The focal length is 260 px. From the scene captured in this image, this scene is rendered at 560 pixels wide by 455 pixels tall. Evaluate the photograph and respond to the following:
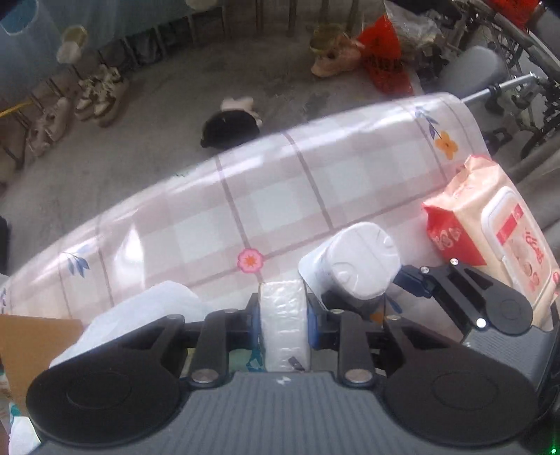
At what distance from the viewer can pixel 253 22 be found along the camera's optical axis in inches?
35.31

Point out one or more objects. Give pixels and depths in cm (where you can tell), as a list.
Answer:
- big wet wipes pack (490, 224): 18.0 cm
- cardboard box (32, 350)
- small white tissue pack (284, 315): 12.0 cm
- checked tablecloth (280, 196): 23.5 cm

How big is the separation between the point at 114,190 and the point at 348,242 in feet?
2.815

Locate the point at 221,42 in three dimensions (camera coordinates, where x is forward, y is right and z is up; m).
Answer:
(0.941, -0.266, 0.919)

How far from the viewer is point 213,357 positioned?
0.069 metres

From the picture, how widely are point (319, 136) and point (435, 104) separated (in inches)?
7.02

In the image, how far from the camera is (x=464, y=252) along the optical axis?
0.189 meters

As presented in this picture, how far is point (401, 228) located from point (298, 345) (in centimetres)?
16.7

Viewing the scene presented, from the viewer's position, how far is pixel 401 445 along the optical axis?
0.035 meters

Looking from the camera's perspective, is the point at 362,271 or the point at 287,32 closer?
the point at 362,271

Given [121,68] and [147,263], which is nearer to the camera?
[147,263]

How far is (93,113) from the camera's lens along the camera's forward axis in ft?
2.692

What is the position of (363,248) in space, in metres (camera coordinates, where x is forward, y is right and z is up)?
(0.161, 0.054, -0.005)

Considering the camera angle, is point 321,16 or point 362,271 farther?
point 321,16

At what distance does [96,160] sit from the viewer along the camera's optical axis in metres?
0.787

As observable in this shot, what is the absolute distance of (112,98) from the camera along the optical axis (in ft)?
2.602

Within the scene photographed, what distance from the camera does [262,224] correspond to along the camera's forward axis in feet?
0.753

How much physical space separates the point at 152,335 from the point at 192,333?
0.049ft
